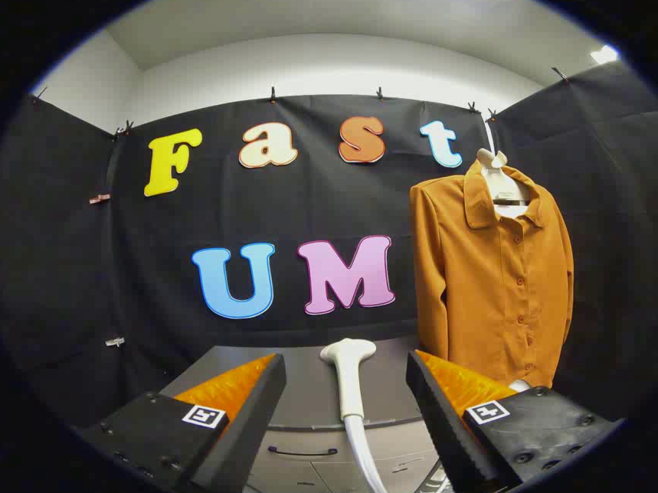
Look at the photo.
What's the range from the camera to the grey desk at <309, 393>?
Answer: ~376 mm.
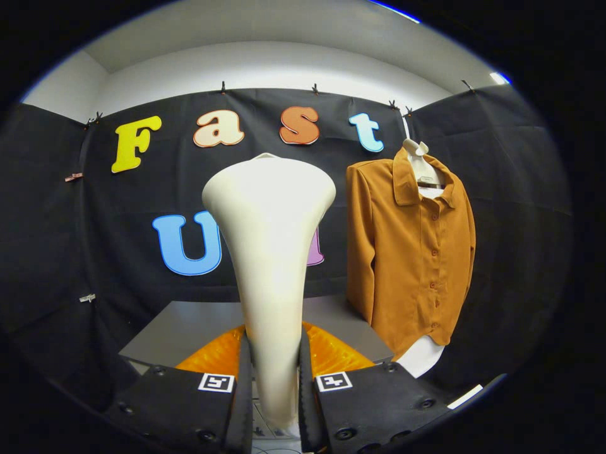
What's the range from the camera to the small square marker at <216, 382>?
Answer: ~52 mm.
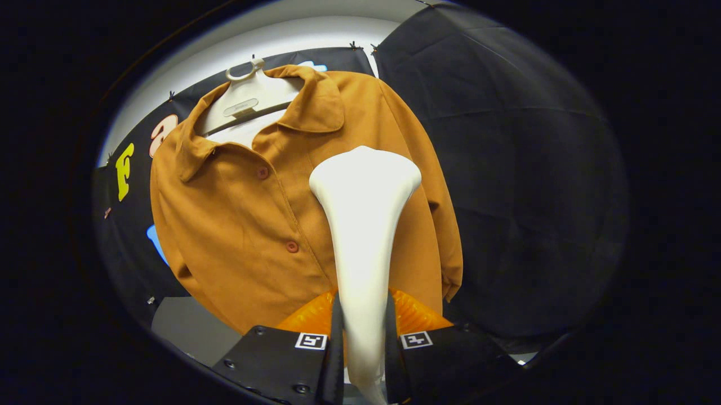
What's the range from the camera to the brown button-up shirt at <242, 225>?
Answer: ~190 mm.
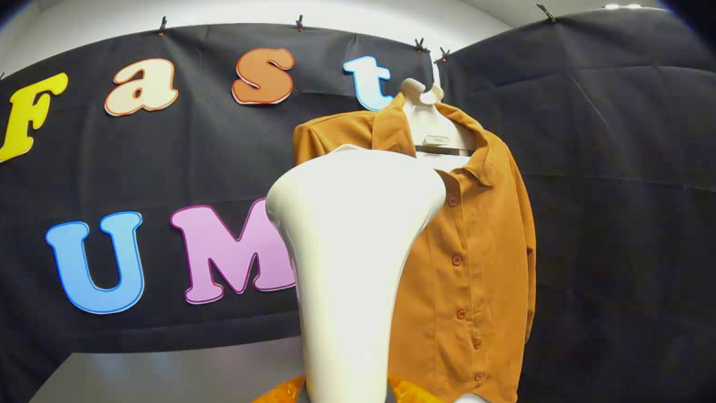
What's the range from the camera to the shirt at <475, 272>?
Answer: ~454 mm.
